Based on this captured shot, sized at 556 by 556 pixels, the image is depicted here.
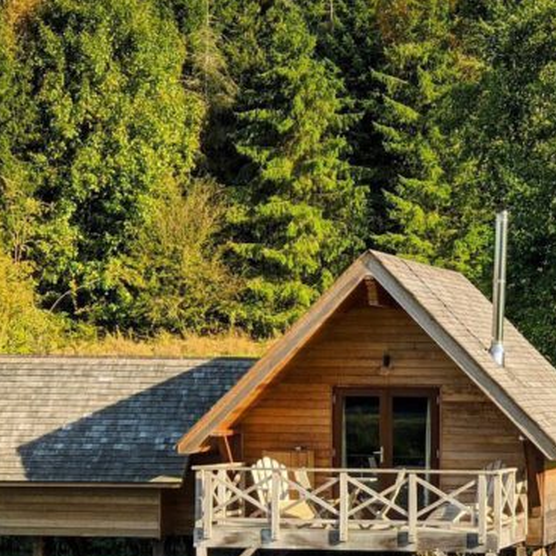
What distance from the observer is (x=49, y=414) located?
2591 centimetres

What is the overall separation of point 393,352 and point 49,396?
19.1 ft

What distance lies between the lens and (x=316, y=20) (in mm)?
60755

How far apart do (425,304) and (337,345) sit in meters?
2.43

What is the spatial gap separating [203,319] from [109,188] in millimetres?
4976

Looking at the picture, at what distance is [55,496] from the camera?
25.1 meters

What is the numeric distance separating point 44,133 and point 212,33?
12.5m

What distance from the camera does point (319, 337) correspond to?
2421 centimetres

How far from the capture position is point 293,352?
22.5m

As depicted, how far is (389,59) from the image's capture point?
184 feet

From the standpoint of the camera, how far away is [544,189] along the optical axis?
110 feet

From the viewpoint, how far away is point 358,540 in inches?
826

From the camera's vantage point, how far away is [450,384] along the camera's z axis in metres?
23.6

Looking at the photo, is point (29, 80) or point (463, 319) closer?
point (463, 319)

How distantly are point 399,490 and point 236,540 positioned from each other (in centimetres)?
238

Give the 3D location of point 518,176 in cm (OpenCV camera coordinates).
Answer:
(489, -207, 3382)

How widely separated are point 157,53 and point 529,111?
2246cm

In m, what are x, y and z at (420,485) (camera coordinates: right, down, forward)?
(1.96, 2.85, 22.73)

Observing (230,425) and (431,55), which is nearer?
(230,425)

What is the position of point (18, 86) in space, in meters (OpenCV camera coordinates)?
(-7.91, -5.82, 51.92)

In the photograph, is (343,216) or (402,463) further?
(343,216)
